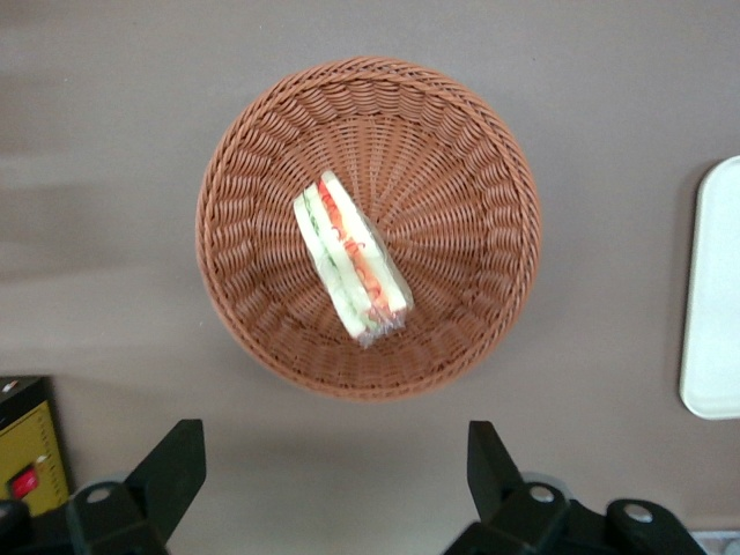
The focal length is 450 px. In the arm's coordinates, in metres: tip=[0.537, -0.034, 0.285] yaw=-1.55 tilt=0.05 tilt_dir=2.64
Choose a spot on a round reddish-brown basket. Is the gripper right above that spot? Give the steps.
Round reddish-brown basket: pixel (256, 149)
Spot straight below the gripper: (360, 310)
Offset right in the image ~ -0.091 m
Offset up in the image ~ 0.119 m
Image right, in the arm's axes = (cos(yaw), sin(yaw)) = (cos(-1.55), sin(-1.55)) = (0.021, -1.000)
Image up, in the arm's axes = (-sin(yaw), cos(yaw)) = (1.000, 0.021)
Move = offset right * image right + offset up * image up = -0.091 * (0.021, -1.000) + 0.119 * (1.000, 0.021) = (0.117, 0.093) m
New position = tip + move = (0.537, -0.034) + (0.117, 0.093) = (0.654, 0.059) m
Distance to move = sqrt(0.117**2 + 0.093**2) = 0.149 m
Lined up (within 0.02 m)? 0.149 >= 0.02, so no
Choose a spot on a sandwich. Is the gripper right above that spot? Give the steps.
Sandwich: pixel (349, 261)
Spot straight below the gripper: (360, 310)
Offset right in the image ~ -0.008 m
Offset up in the image ~ 0.030 m
Image right, in the arm's axes = (cos(yaw), sin(yaw)) = (cos(-1.55), sin(-1.55)) = (0.021, -1.000)
Image up, in the arm's axes = (-sin(yaw), cos(yaw)) = (1.000, 0.021)
Move = offset right * image right + offset up * image up = -0.008 * (0.021, -1.000) + 0.030 * (1.000, 0.021) = (0.030, 0.009) m
New position = tip + move = (0.537, -0.034) + (0.030, 0.009) = (0.567, -0.025) m
Distance to move = sqrt(0.030**2 + 0.009**2) = 0.031 m
Lined up (within 0.02 m)? 0.031 >= 0.02, so no
